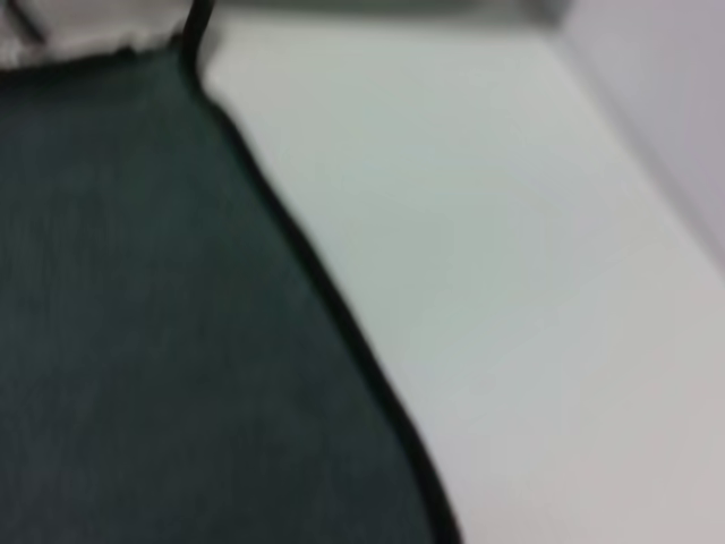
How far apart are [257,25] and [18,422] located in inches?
11.50

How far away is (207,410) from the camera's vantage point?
27.9 cm

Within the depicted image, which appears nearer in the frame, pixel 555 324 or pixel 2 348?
pixel 2 348

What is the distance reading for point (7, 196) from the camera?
307 millimetres

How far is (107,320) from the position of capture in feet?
0.94

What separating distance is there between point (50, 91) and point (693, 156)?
39.1 cm

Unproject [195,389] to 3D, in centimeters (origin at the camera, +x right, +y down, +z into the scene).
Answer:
(-7.2, 4.7, 28.2)

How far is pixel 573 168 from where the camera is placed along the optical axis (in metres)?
0.47

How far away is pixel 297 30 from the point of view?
0.46 metres

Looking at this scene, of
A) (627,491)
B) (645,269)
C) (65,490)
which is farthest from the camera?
(645,269)

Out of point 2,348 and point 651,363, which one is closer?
point 2,348

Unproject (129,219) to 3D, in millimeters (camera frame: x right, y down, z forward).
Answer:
(-112, -25, 322)

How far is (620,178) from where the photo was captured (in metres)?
0.48

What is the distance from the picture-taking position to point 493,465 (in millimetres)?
313

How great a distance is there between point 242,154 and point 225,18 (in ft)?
0.38

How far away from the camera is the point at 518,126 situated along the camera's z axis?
0.48m

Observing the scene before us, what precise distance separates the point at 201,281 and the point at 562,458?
0.19 m

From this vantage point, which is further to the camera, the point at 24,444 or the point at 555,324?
the point at 555,324

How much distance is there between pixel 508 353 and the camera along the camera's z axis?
1.172ft

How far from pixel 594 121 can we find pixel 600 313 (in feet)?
0.59

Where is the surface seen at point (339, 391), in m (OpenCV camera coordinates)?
(-0.014, 0.052, 0.305)

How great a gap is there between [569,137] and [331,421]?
0.972 ft

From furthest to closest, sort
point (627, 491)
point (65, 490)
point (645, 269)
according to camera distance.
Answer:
1. point (645, 269)
2. point (627, 491)
3. point (65, 490)
